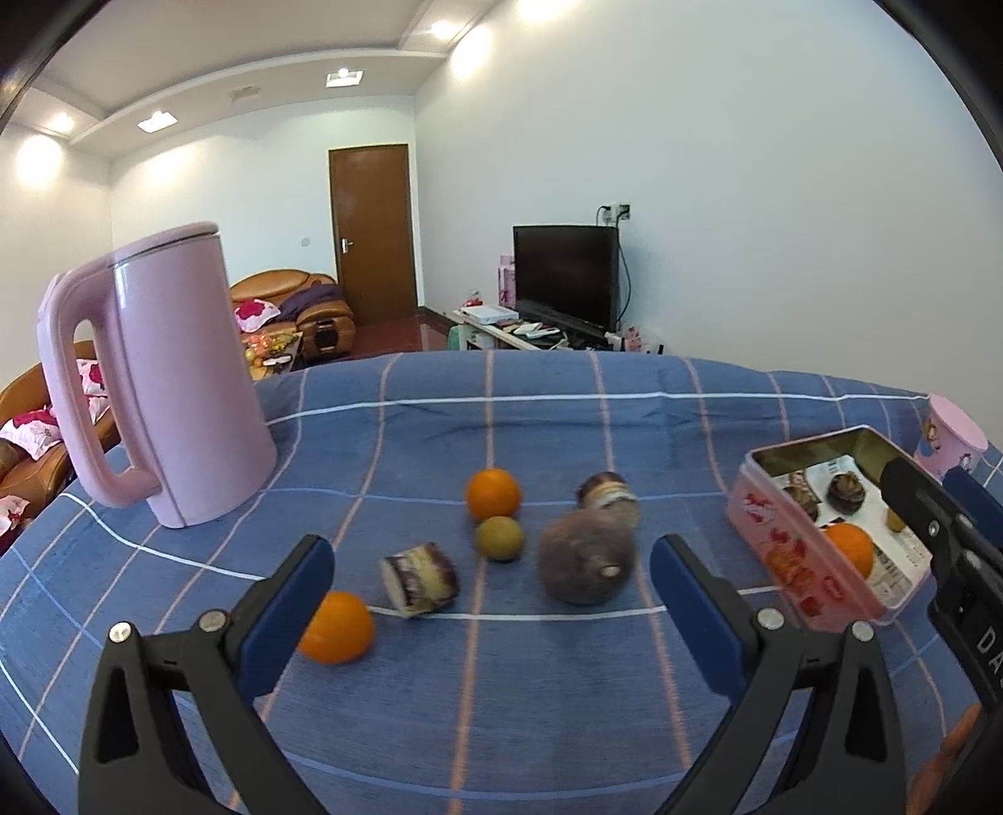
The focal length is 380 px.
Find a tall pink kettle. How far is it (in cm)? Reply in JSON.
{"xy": [169, 389], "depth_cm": 19.2}
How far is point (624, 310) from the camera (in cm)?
157.3
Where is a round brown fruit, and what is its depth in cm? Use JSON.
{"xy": [585, 558], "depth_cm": 16.4}
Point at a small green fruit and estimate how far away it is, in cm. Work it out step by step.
Location: (500, 538)
Edges: (474, 539), (525, 539)
Span in the image = 525 - 474 = 51 px
Real span: about 2.8 cm
Depth = focal length * real span / span in the image = 380 * 2.8 / 51 = 20.9 cm
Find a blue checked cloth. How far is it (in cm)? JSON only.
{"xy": [502, 690], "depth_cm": 14.0}
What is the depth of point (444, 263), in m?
3.410
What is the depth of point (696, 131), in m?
0.924
